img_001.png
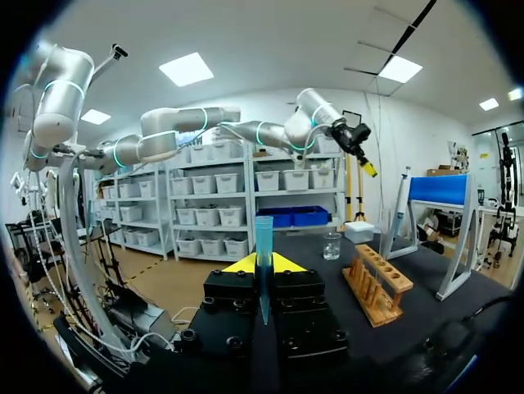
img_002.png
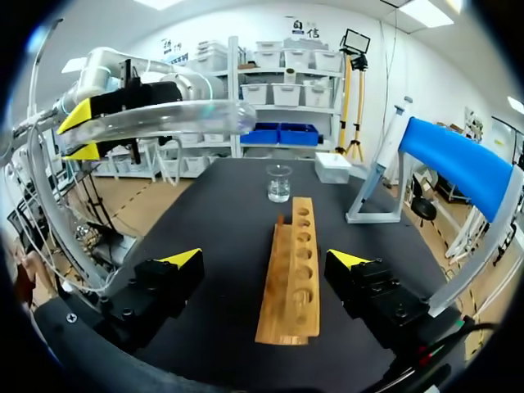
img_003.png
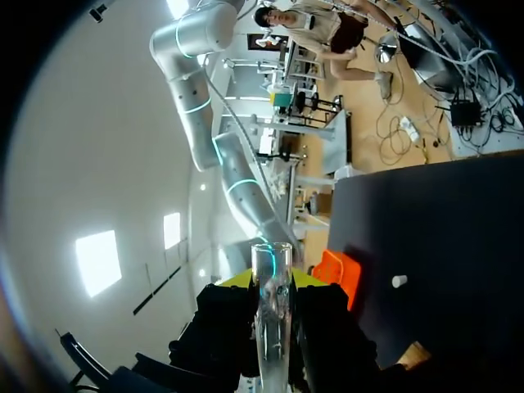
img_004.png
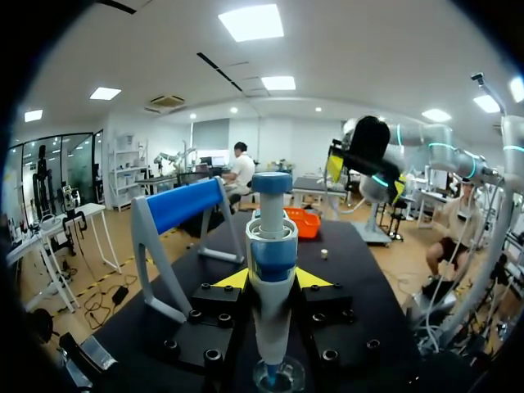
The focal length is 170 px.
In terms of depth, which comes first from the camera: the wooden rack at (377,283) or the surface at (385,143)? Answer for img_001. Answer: The wooden rack at (377,283), by the look of it.
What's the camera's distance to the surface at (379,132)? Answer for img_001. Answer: The camera is 7.7 ft from the surface at (379,132).
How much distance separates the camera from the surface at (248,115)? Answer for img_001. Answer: Approximately 8.4 ft.
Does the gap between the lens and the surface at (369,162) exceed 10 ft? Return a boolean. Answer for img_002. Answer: false
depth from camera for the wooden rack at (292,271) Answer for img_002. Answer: It's about 0.6 ft away.
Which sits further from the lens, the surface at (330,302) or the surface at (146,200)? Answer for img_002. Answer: Farther: the surface at (146,200)
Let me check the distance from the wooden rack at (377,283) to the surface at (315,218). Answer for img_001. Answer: The distance is about 5.7 ft.
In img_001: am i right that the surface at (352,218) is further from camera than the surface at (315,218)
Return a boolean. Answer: true
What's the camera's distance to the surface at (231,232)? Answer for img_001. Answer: I'd estimate 8.0 ft.
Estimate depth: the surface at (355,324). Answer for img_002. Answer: Approximately 0.6 ft.
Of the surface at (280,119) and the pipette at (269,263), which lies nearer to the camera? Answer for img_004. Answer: The nearer one is the pipette at (269,263).
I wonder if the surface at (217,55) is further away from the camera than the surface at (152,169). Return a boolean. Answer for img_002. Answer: false
